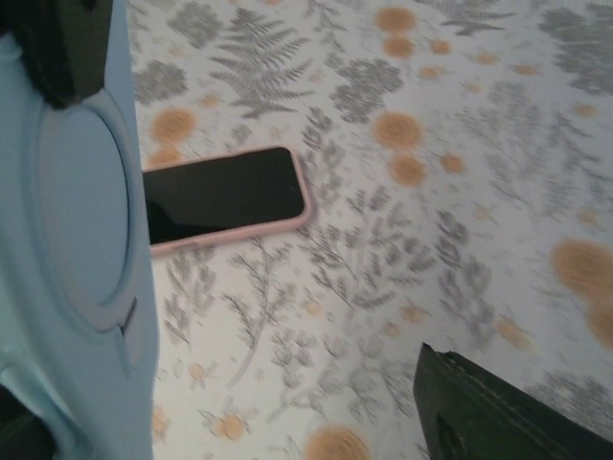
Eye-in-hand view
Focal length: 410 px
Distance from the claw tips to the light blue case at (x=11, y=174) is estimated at 2.6 inches.
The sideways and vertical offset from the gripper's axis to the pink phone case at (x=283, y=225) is 0.4 inches to the right and 2.1 inches down.
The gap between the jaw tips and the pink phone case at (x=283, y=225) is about 8.5 inches.
